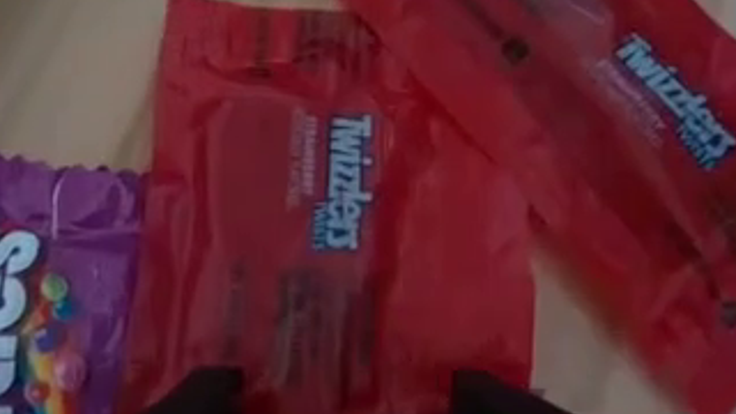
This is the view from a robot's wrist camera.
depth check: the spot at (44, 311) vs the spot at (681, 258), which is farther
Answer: The spot at (681, 258).
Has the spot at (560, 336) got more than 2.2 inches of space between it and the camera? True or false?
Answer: True.
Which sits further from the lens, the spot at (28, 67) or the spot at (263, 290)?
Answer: The spot at (28, 67).
